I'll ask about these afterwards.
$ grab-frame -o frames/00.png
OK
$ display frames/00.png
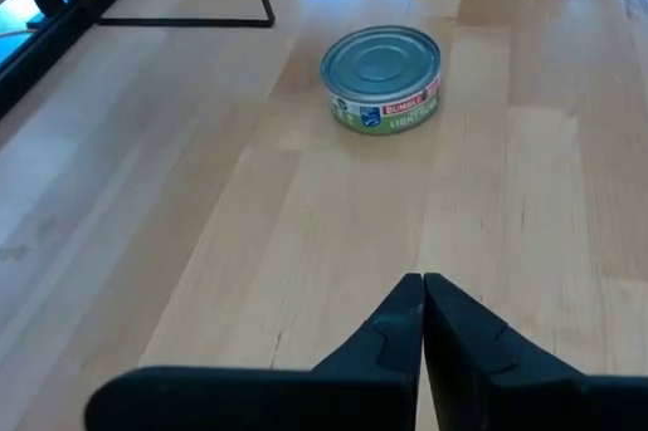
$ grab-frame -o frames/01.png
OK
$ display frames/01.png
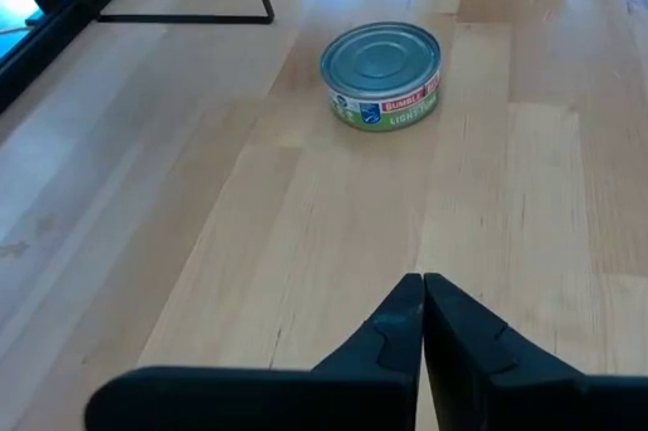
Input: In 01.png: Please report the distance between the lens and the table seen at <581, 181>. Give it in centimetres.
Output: ~23.9 centimetres
